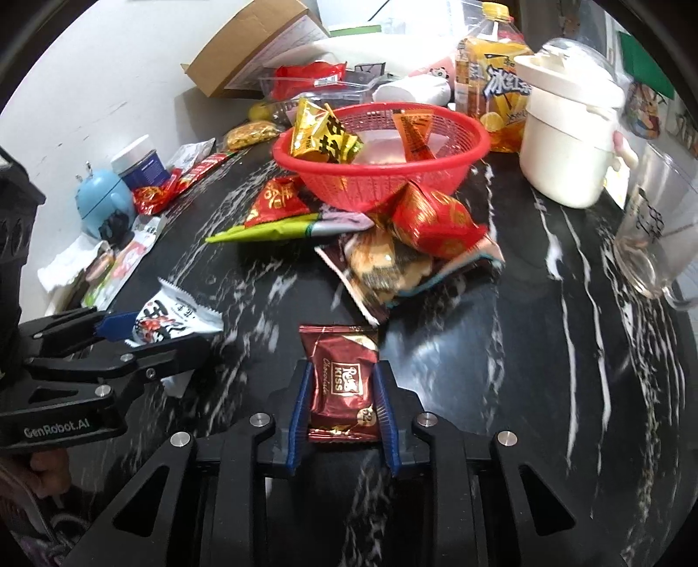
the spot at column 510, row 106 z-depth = 19.7 cm
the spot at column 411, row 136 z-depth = 18.0 cm
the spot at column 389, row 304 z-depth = 13.8 cm
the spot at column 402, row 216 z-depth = 12.6 cm
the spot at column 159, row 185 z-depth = 32.5 cm
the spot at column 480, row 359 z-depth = 12.6 cm
